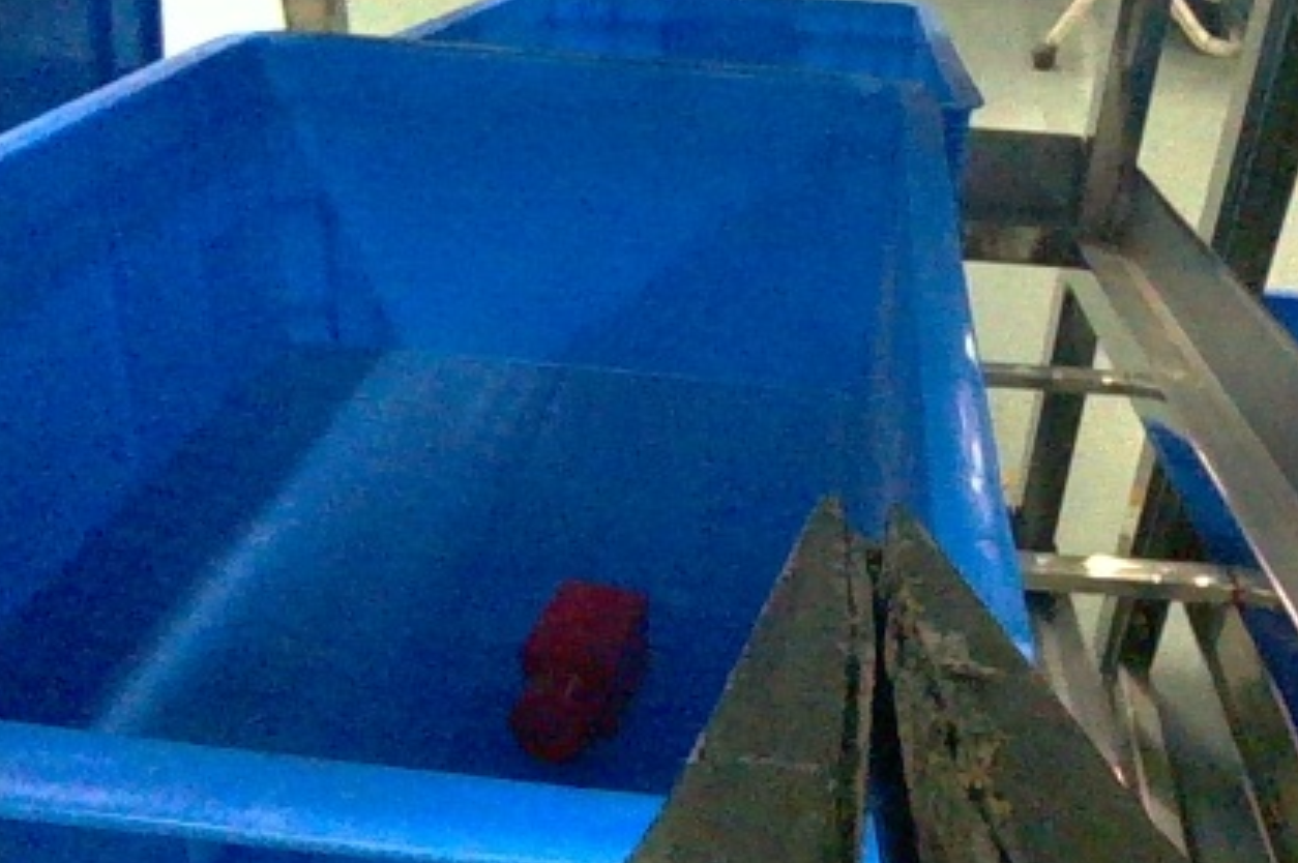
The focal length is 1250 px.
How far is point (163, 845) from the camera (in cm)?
17.7
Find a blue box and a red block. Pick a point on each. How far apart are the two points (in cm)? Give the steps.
Blue box: pixel (197, 790), depth ≈ 17.1 cm
Red block: pixel (576, 665), depth ≈ 39.6 cm
Difference across the image ≈ 6.1 cm
Depth difference = 39.6 - 17.1 = 22.5 cm
Distance = sqrt(difference across the image^2 + depth difference^2) = sqrt(6.1^2 + 22.5^2) = 23.3 cm
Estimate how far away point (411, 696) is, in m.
0.424
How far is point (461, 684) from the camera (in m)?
0.431
